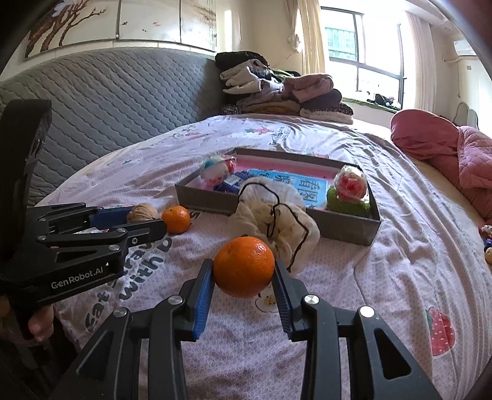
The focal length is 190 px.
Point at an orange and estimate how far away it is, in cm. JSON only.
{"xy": [245, 263], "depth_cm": 9.9}
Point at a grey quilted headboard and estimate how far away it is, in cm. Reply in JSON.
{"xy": [113, 99], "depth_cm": 56.5}
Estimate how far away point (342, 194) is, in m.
0.23
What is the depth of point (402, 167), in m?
0.42
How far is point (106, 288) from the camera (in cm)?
15.9
